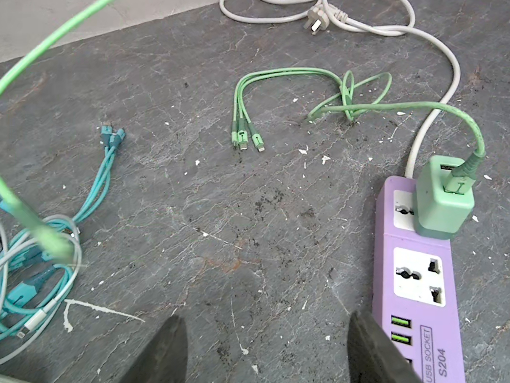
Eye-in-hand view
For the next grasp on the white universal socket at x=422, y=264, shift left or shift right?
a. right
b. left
a. right
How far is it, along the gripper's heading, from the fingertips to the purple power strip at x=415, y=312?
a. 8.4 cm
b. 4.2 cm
a. 8.4 cm
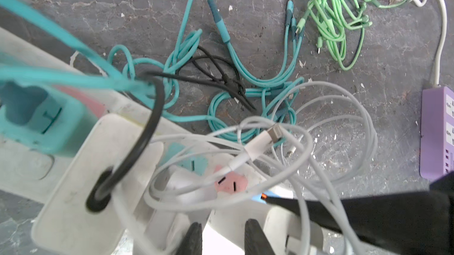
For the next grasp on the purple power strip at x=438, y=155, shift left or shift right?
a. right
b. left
a. right
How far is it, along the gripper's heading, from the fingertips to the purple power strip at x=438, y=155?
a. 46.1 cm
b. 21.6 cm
b. 21.6 cm
